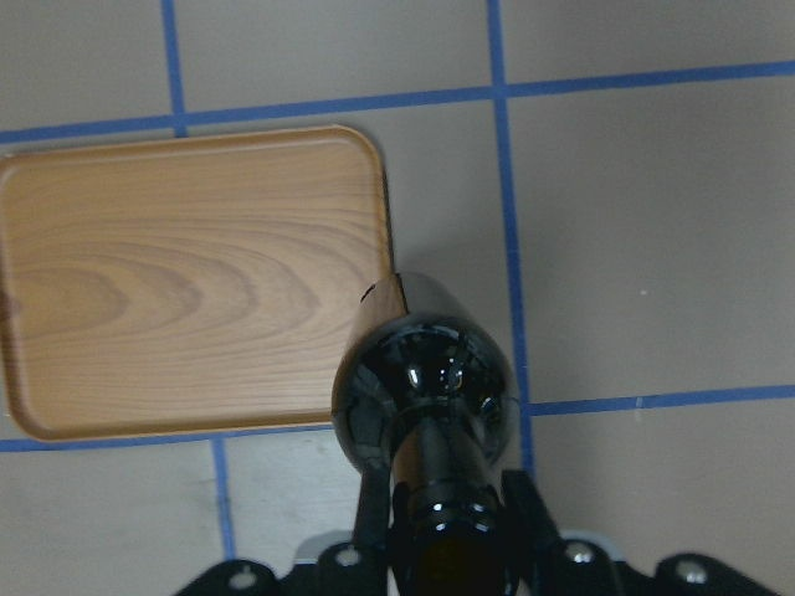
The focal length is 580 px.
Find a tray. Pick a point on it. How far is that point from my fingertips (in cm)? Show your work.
Where the fingertips would meet: at (445, 506), depth ~ 16.0 cm
Tray: at (186, 278), depth ~ 43.4 cm
Forward = object depth - fingertip depth = 43.4 - 16.0 = 27.4 cm
Right of the fingertips ~ -17.3 cm
Down from the fingertips ~ -7.4 cm
Distance = sqrt(forward**2 + right**2 + down**2) = sqrt(27.4**2 + (-17.3)**2 + (-7.4)**2) = 33.2 cm
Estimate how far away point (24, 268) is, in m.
0.433
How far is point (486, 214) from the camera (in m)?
0.427
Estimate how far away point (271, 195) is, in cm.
42.7
